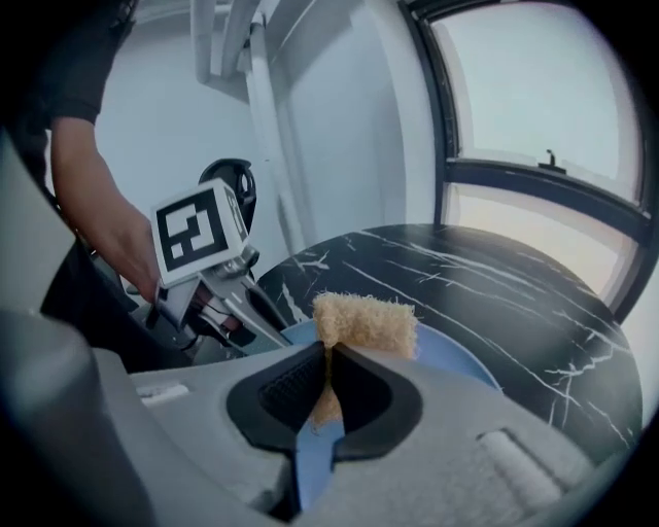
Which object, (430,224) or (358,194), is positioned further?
(358,194)

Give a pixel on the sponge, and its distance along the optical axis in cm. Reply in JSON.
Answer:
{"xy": [367, 322], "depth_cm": 10.4}

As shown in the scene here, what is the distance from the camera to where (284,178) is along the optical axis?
0.79 m

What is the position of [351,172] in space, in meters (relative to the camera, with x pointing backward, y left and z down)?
(-0.623, -0.089, -0.404)

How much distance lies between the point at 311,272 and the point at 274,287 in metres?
0.09

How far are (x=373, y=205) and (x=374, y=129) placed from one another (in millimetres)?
291

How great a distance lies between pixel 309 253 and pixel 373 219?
1.209 ft

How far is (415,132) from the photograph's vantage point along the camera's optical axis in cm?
38.8

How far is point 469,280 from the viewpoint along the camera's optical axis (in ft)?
0.72

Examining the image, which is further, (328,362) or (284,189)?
(284,189)

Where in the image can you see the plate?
(458,361)

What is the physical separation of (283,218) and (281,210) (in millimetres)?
54

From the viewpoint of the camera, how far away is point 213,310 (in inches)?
4.24

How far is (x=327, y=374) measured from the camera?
0.326ft

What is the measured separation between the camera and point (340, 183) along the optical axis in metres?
0.71

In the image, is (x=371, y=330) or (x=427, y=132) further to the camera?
(x=427, y=132)

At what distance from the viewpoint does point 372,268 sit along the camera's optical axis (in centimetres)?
30.8

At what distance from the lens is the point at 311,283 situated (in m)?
0.30

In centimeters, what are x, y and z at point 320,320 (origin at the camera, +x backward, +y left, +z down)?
(-10.5, 0.7, 3.9)
